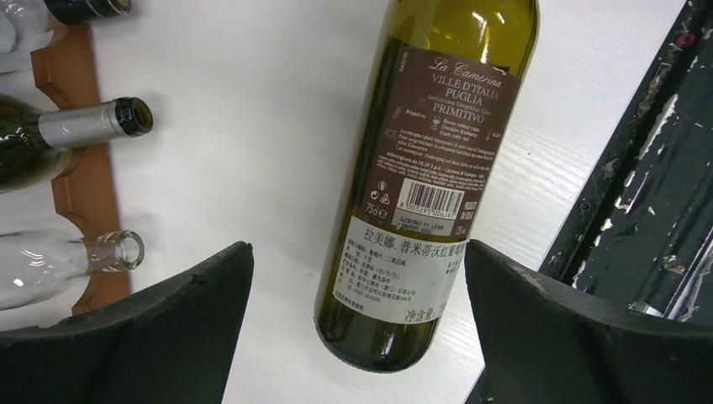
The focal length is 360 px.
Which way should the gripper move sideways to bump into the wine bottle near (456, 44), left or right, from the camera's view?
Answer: right
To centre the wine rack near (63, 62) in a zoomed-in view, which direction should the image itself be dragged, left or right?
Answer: right
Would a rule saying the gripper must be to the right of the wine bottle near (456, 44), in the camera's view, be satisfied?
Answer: no
